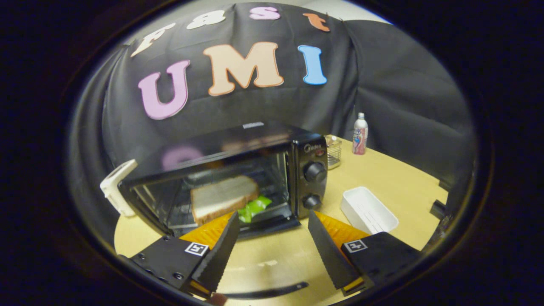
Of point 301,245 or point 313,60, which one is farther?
point 313,60

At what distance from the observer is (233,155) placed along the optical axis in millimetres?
161

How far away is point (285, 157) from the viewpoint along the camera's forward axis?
0.20 m

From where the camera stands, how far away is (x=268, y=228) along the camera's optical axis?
21.8cm

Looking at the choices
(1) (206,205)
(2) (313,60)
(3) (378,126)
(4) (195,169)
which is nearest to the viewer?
(4) (195,169)

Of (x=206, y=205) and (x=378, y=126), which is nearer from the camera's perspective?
(x=206, y=205)

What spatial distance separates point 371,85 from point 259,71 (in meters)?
0.80

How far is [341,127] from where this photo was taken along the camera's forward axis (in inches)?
33.80

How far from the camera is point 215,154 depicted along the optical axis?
16.9cm

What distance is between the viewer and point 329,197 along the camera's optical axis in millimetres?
312

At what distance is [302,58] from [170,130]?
801 millimetres

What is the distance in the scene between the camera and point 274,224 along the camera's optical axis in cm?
22.3

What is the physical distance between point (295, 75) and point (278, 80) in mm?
104

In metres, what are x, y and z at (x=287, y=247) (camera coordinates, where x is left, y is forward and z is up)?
(-0.021, 0.198, -0.181)

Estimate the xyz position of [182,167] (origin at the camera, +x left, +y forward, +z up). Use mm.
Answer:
(113, 144, -12)

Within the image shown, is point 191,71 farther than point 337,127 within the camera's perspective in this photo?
No

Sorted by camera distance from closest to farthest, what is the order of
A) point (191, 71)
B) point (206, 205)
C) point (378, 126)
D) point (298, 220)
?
point (206, 205)
point (298, 220)
point (191, 71)
point (378, 126)

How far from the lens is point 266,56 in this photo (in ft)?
1.65

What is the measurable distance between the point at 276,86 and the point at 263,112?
0.17m

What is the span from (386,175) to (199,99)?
81.3cm

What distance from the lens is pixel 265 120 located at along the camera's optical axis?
0.66 metres

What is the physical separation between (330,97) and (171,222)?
3.082ft

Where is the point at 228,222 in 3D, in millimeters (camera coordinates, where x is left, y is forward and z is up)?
(43, 113, -68)
